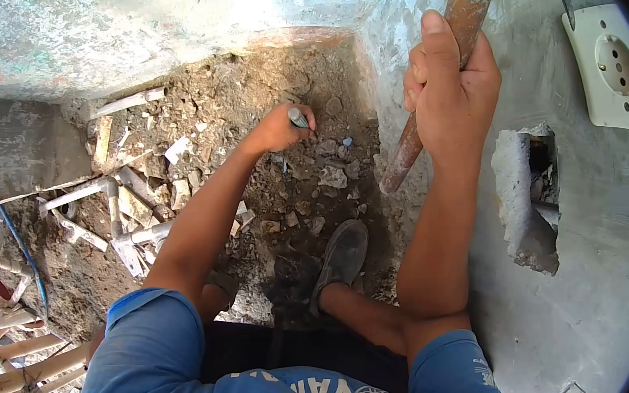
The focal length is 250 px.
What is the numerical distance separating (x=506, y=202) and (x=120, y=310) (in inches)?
17.07

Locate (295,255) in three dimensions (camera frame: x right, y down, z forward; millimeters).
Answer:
(-44, 139, 566)

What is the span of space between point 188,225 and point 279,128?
201mm

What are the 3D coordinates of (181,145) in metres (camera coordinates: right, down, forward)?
(-0.322, -0.128, 0.523)

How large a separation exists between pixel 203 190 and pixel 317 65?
0.375 m

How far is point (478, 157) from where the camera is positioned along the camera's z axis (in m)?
0.156

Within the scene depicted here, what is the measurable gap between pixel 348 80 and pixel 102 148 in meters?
0.680

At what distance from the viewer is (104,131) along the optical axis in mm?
467

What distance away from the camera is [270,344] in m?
0.397

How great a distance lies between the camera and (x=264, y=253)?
0.602 metres

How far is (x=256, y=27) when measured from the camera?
0.351 meters

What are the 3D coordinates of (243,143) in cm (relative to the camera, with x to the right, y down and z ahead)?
(-10.9, -8.2, 35.8)

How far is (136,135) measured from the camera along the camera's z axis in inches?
19.72

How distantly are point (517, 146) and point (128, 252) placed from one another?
2.947ft

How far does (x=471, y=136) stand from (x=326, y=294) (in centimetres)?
48.5

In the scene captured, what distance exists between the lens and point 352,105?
52.9 centimetres

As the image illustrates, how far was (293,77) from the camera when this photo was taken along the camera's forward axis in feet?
1.628

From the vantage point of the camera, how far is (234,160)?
1.127 ft
